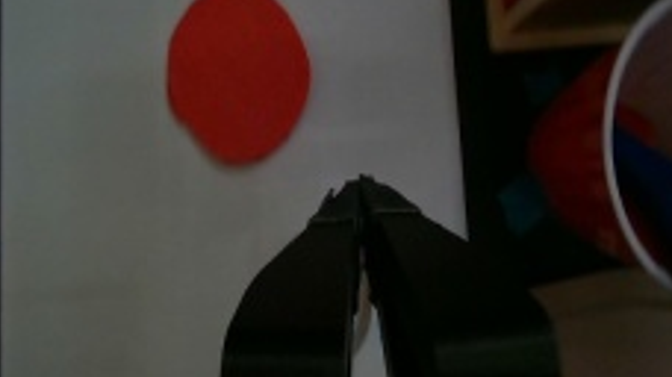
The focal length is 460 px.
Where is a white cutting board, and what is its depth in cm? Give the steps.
Pixel: (131, 254)
Edge pixels: (4, 147), (458, 147)
Size in pixels = 458 - 4 = 454 px
Actual size ~ 28.0 cm
Distance = focal length * actual size / size in pixels = 460 * 28.0 / 454 = 28.4 cm
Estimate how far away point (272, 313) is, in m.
0.078
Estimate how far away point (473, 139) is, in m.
0.293
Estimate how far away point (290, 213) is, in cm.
28.3
